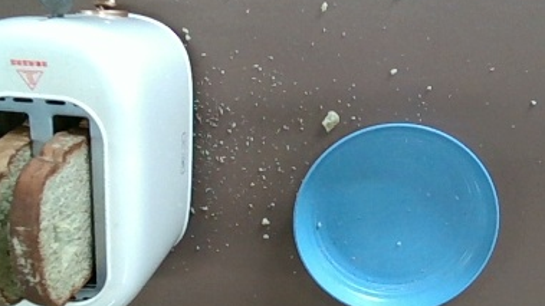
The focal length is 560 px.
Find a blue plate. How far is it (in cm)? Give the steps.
Pixel: (396, 204)
Opposite edges: (294, 219), (498, 219)
Span in the image = 498 - 294 = 204 px
Real span: about 19.5 cm
Distance from the camera = focal length * real span / span in the image = 560 * 19.5 / 204 = 53.5 cm
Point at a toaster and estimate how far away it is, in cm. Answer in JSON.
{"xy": [105, 68], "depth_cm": 36.1}
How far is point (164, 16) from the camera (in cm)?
50.5
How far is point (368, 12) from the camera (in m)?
0.503
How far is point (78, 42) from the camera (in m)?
0.358
